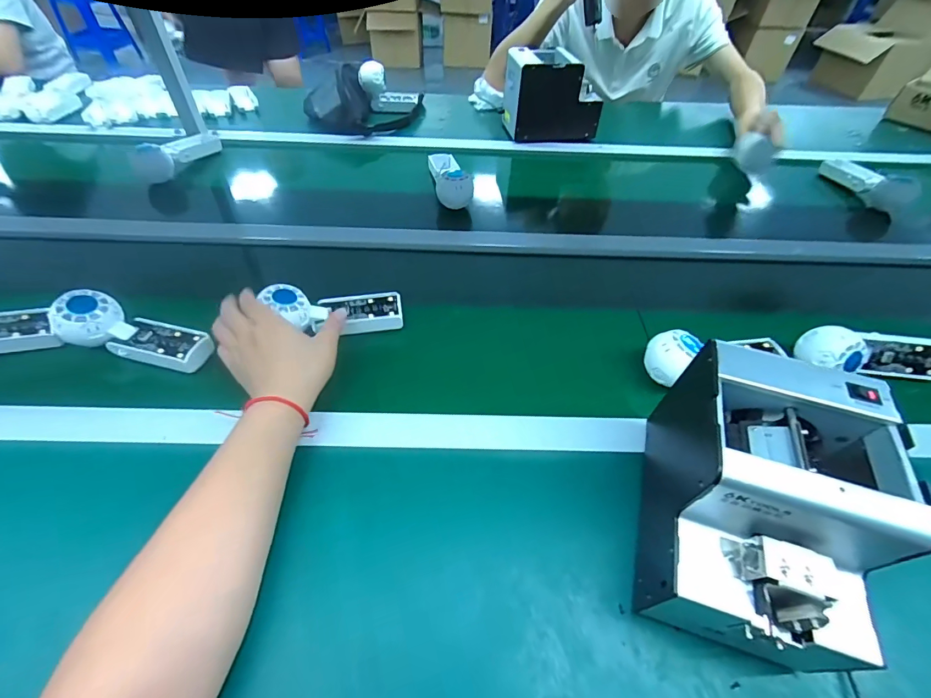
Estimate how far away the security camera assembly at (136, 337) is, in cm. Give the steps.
Edge pixels: (50, 307), (214, 351)
True size: about 19.1 cm
Size in pixels = sqrt((214 - 50)^2 + (351 - 307)^2) = 170 px
Focal length: about 420 px
Distance from the camera = focal length * true size / size in pixels = 420 * 19.1 / 170 = 47.2 cm
